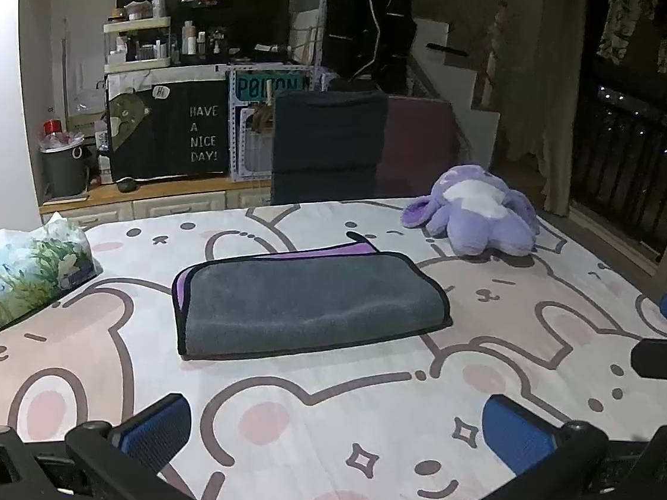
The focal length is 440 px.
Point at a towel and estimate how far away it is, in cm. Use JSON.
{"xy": [308, 305], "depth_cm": 50.2}
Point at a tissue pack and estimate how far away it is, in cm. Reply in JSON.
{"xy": [27, 278], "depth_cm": 42.7}
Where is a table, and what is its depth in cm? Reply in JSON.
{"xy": [279, 432], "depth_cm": 36.5}
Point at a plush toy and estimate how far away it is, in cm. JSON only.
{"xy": [480, 219], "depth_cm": 63.1}
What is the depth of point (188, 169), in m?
2.106
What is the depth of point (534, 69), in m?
2.631
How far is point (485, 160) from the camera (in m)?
2.568
